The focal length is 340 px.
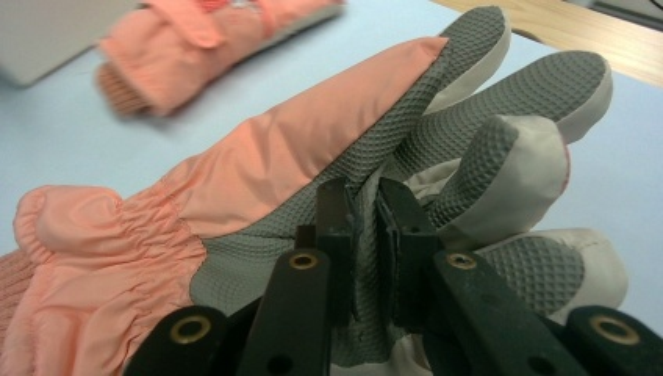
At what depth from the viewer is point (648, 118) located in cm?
22.6

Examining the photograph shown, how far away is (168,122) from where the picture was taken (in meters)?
0.247

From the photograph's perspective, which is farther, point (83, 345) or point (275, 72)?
point (275, 72)

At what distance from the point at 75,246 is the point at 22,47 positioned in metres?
0.197

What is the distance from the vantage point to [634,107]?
23.1cm

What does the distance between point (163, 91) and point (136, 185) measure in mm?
66

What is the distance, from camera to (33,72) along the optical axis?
10.70 inches

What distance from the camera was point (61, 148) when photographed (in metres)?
0.242

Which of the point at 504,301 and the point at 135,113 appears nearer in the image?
the point at 504,301

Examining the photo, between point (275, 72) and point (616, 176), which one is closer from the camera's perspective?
point (616, 176)

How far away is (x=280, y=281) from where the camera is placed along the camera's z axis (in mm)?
64

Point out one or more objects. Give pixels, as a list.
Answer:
- orange ski glove [258,155]

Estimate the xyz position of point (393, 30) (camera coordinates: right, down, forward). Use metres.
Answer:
(0.052, -0.132, 0.284)

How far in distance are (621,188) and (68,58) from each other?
0.420m

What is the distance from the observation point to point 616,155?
21.5 centimetres

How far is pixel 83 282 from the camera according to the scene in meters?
0.164

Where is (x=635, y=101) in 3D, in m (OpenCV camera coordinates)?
(0.211, -0.060, 0.234)

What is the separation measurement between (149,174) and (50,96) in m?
0.129
